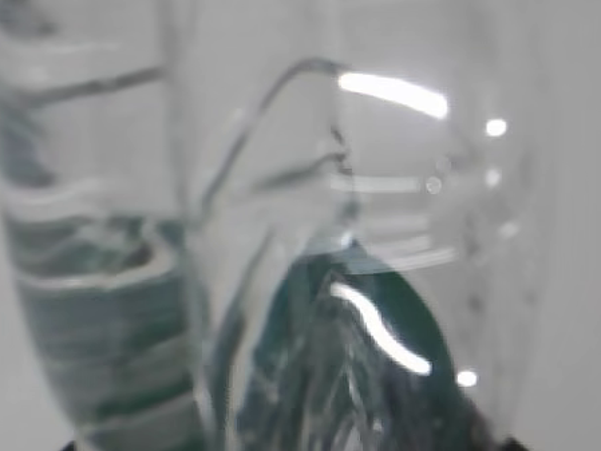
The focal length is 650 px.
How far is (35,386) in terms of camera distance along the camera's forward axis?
33.4 cm

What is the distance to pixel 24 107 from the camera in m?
0.308

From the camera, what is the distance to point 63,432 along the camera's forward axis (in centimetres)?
35.9

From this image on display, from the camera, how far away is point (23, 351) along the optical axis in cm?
32.5

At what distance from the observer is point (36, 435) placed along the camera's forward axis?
1.100 ft

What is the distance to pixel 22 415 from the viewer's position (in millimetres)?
324
